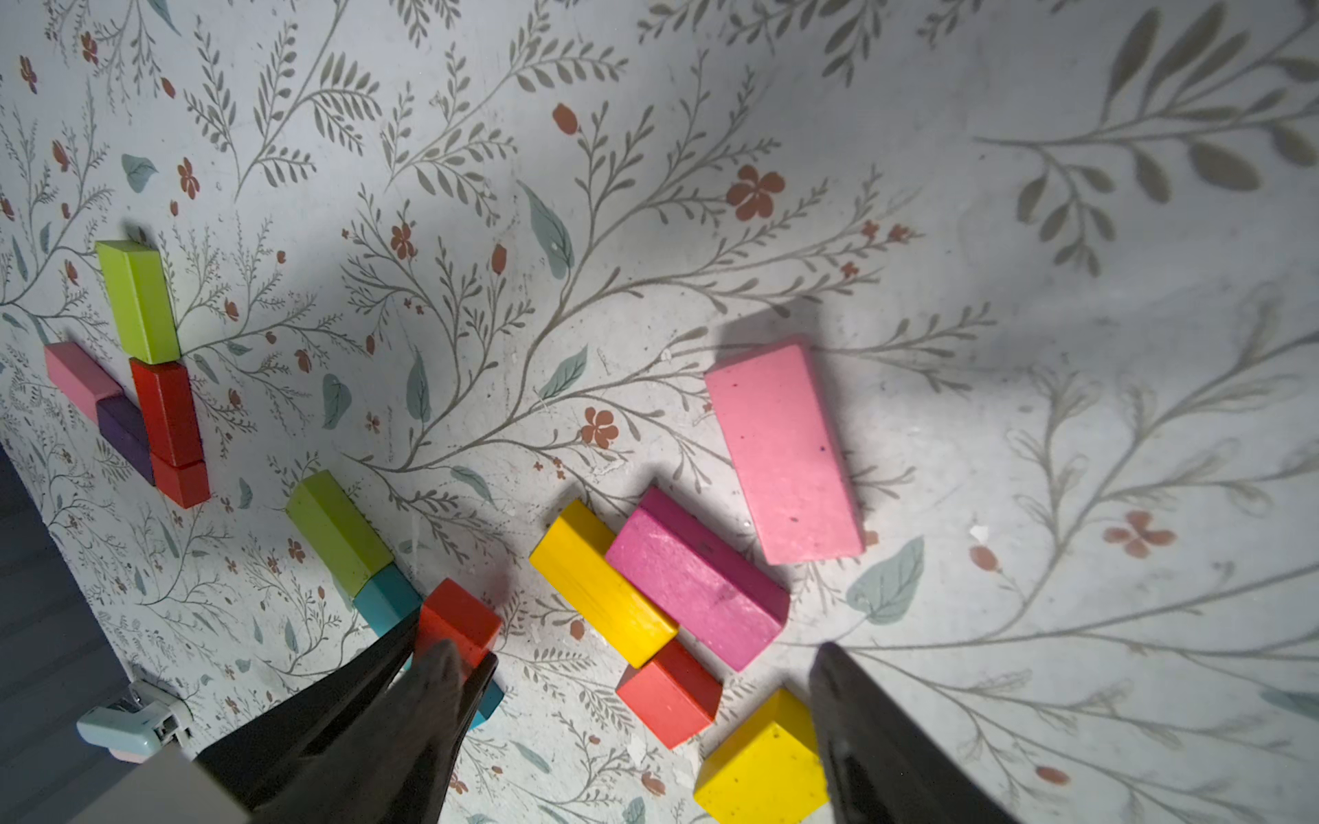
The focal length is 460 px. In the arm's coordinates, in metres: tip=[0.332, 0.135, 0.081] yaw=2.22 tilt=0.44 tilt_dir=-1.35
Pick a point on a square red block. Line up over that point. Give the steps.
Square red block: pixel (670, 691)
Where the gripper would land: (727, 501)
Error right in the image ≈ -0.014 m
Error up in the image ≈ -0.072 m
Image right, in the arm's axes = (cos(yaw), sin(yaw)) = (cos(2.22), sin(2.22)) = (-0.605, 0.797)
Image up, in the arm's axes = (-sin(yaw), cos(yaw)) = (-0.797, -0.605)
Move = error right · image right + error up · image up = -0.014 · (-0.605, 0.797) + (-0.072) · (-0.797, -0.605) = (0.066, 0.032) m
New position = tip + move = (0.332, 0.135) + (0.066, 0.032) = (0.398, 0.167) m
Length of the move = √(0.066² + 0.032²) = 0.073 m
Lined up before the move (within 0.02 m)? 0.073 ≥ 0.02, so no
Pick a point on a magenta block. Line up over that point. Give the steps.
Magenta block: pixel (725, 602)
Where the gripper would land: (727, 501)
Error right in the image ≈ 0.004 m
Error up in the image ≈ -0.027 m
Image right, in the arm's axes = (cos(yaw), sin(yaw)) = (cos(2.22), sin(2.22)) = (-0.605, 0.797)
Image up, in the arm's axes = (-sin(yaw), cos(yaw)) = (-0.797, -0.605)
Move = error right · image right + error up · image up = 0.004 · (-0.605, 0.797) + (-0.027) · (-0.797, -0.605) = (0.019, 0.020) m
New position = tip + move = (0.332, 0.135) + (0.019, 0.020) = (0.351, 0.155) m
Length of the move = √(0.019² + 0.020²) = 0.028 m
Lined up before the move (within 0.02 m)? 0.028 ≥ 0.02, so no
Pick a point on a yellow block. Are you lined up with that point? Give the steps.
Yellow block: pixel (570, 562)
Where the gripper would land: (727, 501)
Error right in the image ≈ -0.056 m
Error up in the image ≈ -0.029 m
Image right, in the arm's axes = (cos(yaw), sin(yaw)) = (cos(2.22), sin(2.22)) = (-0.605, 0.797)
Image up, in the arm's axes = (-sin(yaw), cos(yaw)) = (-0.797, -0.605)
Move = error right · image right + error up · image up = -0.056 · (-0.605, 0.797) + (-0.029) · (-0.797, -0.605) = (0.057, -0.027) m
New position = tip + move = (0.332, 0.135) + (0.057, -0.027) = (0.389, 0.108) m
Length of the move = √(0.057² + (-0.027)²) = 0.063 m
Lined up (within 0.02 m)? 0.063 ≥ 0.02, so no
